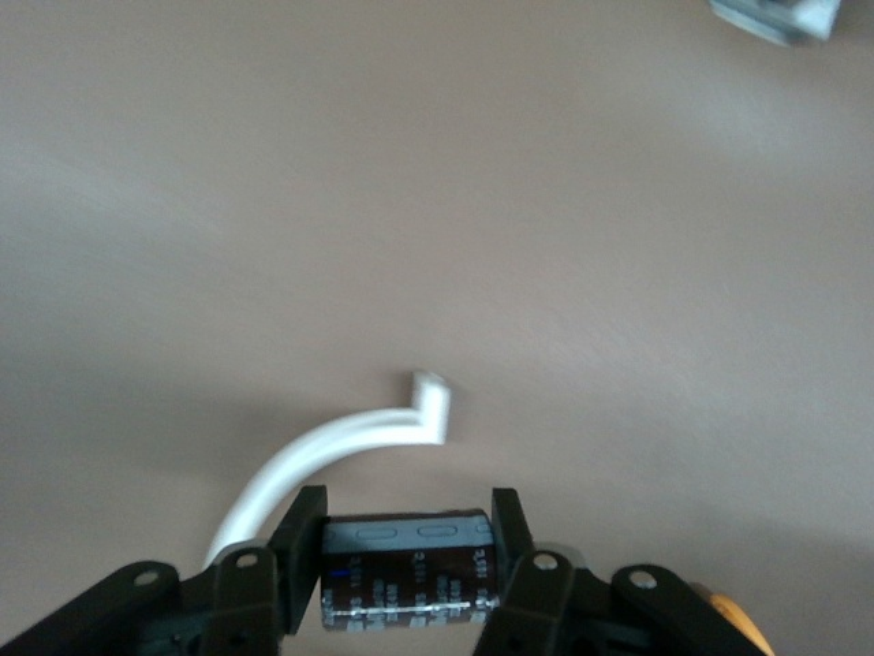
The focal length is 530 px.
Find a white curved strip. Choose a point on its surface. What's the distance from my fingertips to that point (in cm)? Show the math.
Where the fingertips would meet: at (408, 534), depth ≈ 16.4 cm
White curved strip: at (340, 450), depth ≈ 22.1 cm
Ahead = object depth − fingertip depth = 22.1 − 16.4 = 5.7 cm
Right of the fingertips ≈ -3.2 cm
Down from the fingertips ≈ -1.4 cm
Straight-line distance = √(ahead² + right² + down²) = √(5.7² + (-3.2)² + (-1.4)²) = 6.7 cm
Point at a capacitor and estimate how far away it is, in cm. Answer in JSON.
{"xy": [410, 567], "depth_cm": 13.3}
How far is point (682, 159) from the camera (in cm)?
26.1
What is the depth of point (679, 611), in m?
0.098
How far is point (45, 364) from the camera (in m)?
0.221
